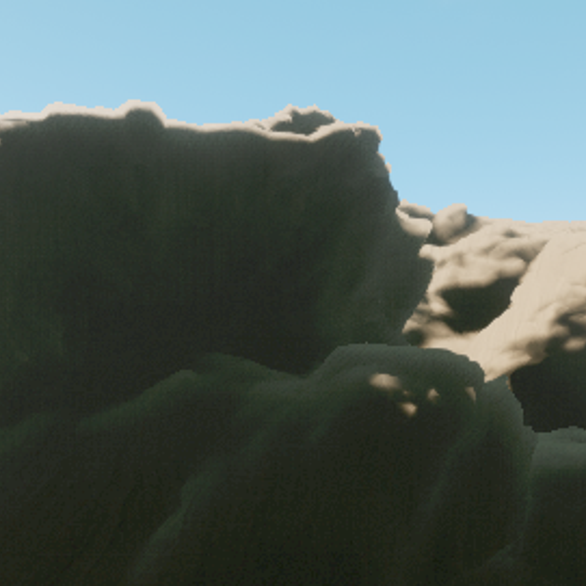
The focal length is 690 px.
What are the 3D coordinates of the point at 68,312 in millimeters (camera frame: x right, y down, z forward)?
(-14889, 1405, 45311)

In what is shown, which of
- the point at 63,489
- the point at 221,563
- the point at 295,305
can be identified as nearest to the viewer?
the point at 221,563

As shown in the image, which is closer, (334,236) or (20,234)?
(20,234)

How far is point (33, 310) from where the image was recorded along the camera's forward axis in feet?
152

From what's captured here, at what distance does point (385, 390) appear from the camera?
33508mm

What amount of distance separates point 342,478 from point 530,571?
1409 centimetres

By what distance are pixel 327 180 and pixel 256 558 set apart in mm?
32440

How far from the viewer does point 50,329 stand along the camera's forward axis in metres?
46.8

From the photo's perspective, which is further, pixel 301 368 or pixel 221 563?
pixel 301 368

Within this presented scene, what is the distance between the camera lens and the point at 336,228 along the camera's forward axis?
52404mm

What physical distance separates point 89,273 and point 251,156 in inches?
553

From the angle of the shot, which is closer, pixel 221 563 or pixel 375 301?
pixel 221 563

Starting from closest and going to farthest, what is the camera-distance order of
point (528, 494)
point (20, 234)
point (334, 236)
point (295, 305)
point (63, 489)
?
point (528, 494)
point (63, 489)
point (20, 234)
point (295, 305)
point (334, 236)

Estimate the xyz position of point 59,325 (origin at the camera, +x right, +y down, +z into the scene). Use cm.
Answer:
(-1590, 231, 4645)

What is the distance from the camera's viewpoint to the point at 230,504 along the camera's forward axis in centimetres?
3115

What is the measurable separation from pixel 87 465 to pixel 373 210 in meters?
30.3

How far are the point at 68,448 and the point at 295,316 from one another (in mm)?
18244

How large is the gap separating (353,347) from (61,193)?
21603 mm

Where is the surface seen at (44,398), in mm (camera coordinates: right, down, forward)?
(-16841, 7204, 45461)

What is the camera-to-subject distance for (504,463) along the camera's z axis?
115 ft

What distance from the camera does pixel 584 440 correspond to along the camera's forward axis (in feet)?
186

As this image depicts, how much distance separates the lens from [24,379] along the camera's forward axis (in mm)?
46491

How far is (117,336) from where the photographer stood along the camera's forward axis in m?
45.2
